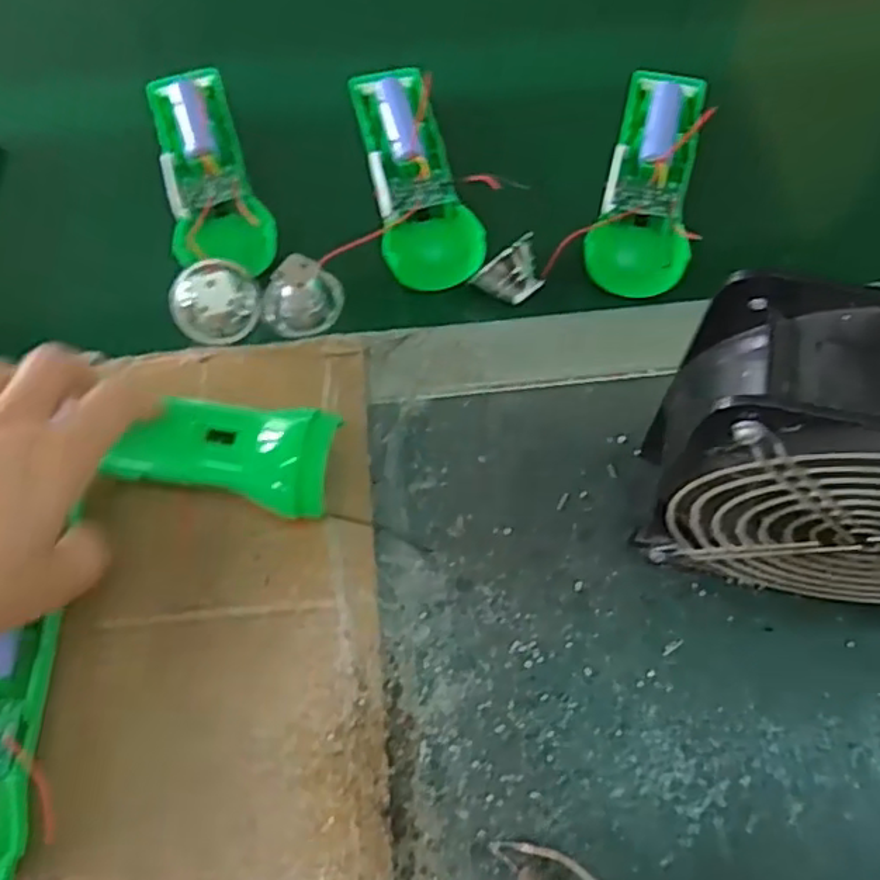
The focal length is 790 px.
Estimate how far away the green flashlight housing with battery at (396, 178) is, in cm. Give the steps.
Endpoints: (399, 68), (443, 290)
Actual size ~ 12.9 cm
Apparent size = sqrt((443 - 399)**2 + (290 - 68)**2) = 226 px
Depth = focal length * actual size / apparent size = 790 * 12.9 / 226 = 45.1 cm
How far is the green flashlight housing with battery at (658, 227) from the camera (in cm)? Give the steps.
Endpoints: (651, 71), (631, 299)
Actual size ~ 12.7 cm
Apparent size = sqrt((651 - 631)**2 + (299 - 71)**2) = 229 px
Depth = focal length * actual size / apparent size = 790 * 12.7 / 229 = 43.8 cm
